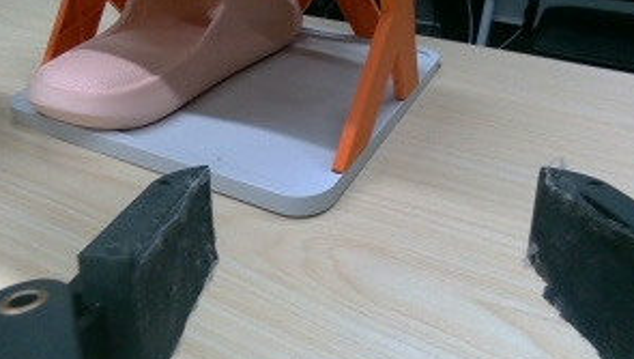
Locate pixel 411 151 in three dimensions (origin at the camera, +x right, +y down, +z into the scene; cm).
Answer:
(6.1, -1.8, 29.8)

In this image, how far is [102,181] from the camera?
0.26m

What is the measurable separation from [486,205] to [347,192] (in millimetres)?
77

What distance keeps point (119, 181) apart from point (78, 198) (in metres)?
0.02

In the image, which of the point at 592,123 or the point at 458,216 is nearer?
the point at 458,216

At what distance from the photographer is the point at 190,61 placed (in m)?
0.32

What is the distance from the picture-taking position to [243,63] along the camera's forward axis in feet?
1.21

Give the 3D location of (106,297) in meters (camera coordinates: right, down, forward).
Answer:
(-0.029, 0.016, 0.066)

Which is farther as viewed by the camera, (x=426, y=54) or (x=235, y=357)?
(x=426, y=54)

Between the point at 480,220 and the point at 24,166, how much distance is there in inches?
10.10

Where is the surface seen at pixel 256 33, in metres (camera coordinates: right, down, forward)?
(-0.048, -0.117, 0.370)

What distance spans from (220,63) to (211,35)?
20 mm

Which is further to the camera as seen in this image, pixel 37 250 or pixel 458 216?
pixel 458 216

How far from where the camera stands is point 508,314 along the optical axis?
0.19m

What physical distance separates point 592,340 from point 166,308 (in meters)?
0.07

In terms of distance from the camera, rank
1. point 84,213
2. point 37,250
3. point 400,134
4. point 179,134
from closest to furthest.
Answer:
point 37,250 < point 84,213 < point 179,134 < point 400,134

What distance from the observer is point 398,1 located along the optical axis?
0.25 m

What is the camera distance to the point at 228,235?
229mm

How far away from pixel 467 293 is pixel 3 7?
59.1 cm

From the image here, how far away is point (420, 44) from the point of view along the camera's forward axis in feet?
1.55

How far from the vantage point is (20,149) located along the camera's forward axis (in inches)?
11.33

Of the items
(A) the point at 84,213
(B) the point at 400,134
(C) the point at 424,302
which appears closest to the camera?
(C) the point at 424,302

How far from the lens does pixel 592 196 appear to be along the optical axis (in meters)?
0.08
